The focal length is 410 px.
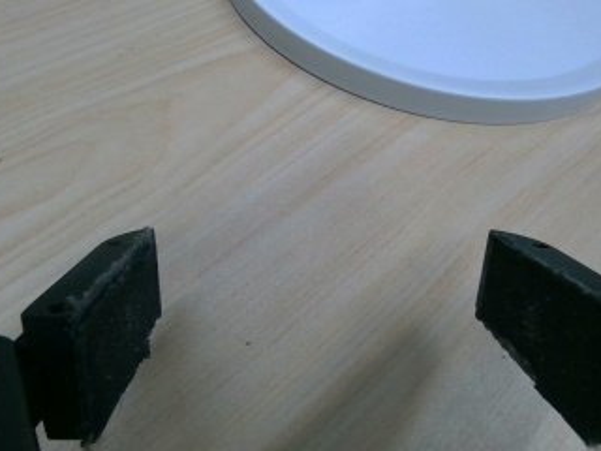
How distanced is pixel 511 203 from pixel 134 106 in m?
0.138

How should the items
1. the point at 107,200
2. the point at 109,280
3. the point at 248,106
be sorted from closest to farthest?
the point at 109,280 → the point at 107,200 → the point at 248,106

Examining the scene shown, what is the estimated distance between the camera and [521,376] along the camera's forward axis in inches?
4.53

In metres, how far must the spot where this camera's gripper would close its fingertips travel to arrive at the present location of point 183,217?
0.045

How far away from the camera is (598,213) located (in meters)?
0.146

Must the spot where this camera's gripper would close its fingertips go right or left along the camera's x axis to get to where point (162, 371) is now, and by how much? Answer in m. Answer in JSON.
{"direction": "left", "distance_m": 0.041}

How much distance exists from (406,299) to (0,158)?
0.137 meters

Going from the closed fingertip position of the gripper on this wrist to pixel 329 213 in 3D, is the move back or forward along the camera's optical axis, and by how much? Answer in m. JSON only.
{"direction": "forward", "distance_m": 0.019}

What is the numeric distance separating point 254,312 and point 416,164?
0.078 meters

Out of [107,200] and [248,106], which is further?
[248,106]

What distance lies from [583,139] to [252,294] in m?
0.143

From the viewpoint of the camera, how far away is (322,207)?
13.4 centimetres

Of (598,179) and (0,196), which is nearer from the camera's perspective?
(0,196)

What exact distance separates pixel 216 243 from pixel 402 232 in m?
0.059

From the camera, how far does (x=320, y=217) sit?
13.2cm

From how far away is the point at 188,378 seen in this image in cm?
10.4

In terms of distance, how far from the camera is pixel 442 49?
0.541 ft

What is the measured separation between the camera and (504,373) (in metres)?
0.115

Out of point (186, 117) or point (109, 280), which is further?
point (186, 117)

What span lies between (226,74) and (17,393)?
0.135 meters

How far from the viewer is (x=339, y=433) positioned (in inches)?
4.04

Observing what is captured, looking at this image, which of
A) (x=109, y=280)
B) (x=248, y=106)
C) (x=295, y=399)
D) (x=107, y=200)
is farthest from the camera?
(x=248, y=106)

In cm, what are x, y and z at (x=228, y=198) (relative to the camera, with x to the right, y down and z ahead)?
(-2.4, -0.9, 13.1)

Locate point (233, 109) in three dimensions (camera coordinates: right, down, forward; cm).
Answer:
(-2.5, -4.3, 15.0)

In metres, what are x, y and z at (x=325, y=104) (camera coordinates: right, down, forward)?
(0.010, -0.046, 0.156)

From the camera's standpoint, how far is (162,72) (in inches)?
6.08

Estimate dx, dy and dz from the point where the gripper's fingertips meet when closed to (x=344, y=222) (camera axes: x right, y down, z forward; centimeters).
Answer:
(0.9, -0.8, 1.8)
